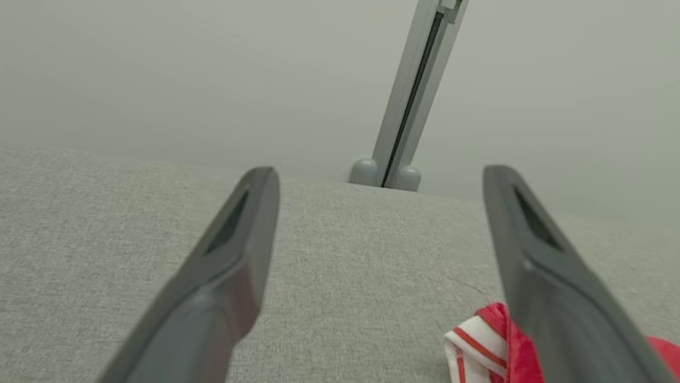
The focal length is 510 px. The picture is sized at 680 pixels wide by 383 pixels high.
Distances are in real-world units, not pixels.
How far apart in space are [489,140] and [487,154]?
25mm

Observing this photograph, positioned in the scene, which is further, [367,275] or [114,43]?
[114,43]

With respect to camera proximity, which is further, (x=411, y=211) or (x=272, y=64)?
(x=272, y=64)

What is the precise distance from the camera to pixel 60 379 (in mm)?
231

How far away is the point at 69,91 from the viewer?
0.70 metres

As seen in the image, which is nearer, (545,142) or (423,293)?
(423,293)

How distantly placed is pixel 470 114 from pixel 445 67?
0.09 m

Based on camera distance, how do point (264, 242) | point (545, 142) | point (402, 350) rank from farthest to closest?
point (545, 142) → point (402, 350) → point (264, 242)

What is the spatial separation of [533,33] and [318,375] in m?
0.62

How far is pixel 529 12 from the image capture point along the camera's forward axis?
2.270 feet

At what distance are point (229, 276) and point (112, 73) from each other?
68.7cm

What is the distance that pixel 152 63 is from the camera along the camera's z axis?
2.250ft

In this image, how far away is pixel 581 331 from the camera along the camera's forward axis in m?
0.07

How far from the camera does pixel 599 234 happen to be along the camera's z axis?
1.579ft

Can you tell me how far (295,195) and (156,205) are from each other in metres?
0.10

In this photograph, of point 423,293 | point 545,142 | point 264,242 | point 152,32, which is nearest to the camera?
point 264,242

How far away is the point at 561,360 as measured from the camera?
0.07 meters

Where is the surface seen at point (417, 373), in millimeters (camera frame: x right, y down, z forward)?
(40, 92, 268)

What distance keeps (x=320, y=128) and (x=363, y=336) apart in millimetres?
509

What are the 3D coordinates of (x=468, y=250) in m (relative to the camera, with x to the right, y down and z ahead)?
(0.097, 0.044, 0.384)

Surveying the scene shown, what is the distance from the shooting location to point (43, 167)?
1.232 feet

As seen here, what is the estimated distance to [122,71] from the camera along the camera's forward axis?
688 millimetres

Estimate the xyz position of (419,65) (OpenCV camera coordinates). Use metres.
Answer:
(0.116, -0.183, 0.733)
